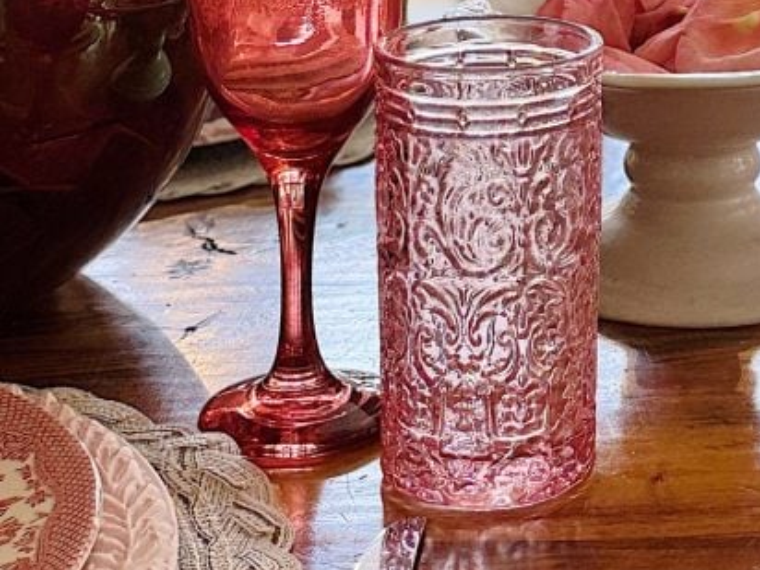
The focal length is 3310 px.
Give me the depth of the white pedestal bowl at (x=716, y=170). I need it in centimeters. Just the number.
115.7

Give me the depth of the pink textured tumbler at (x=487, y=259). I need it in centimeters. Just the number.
97.2

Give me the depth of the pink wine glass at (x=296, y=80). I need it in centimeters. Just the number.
101.0

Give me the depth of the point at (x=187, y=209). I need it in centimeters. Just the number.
129.5

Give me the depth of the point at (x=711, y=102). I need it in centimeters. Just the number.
111.2

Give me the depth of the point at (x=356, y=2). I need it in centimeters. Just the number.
100.9

